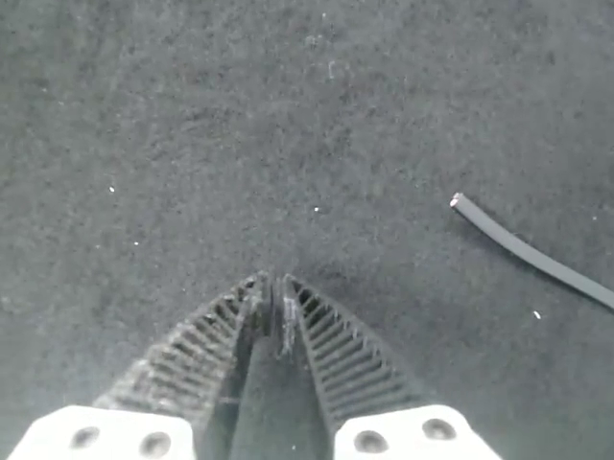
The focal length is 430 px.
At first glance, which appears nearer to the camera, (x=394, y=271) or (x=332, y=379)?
(x=332, y=379)

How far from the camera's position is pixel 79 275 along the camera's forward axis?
13.5cm

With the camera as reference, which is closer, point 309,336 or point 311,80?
point 309,336

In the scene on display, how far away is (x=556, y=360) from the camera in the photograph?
0.459 ft

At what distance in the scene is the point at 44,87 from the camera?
144 millimetres

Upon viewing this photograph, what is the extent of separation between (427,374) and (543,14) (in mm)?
128

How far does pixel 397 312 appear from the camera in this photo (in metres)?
0.141

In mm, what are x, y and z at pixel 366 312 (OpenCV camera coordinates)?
(21, 29, 140)

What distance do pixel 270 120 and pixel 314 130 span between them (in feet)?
0.050

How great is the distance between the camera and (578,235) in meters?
0.144

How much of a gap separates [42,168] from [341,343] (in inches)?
4.42

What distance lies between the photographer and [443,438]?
7.5 centimetres

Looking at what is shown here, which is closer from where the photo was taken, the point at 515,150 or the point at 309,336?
the point at 309,336

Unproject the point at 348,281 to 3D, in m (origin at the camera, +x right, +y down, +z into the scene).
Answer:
(0.015, 0.019, 0.141)

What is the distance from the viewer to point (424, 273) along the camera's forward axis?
0.465 ft

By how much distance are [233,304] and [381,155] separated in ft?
0.231

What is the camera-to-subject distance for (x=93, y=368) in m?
0.133

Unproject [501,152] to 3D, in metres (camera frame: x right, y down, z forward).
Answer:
(0.066, -0.024, 0.146)

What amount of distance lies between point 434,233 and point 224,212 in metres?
0.069

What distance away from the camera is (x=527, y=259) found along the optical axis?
14.2cm

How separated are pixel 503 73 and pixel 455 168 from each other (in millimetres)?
37
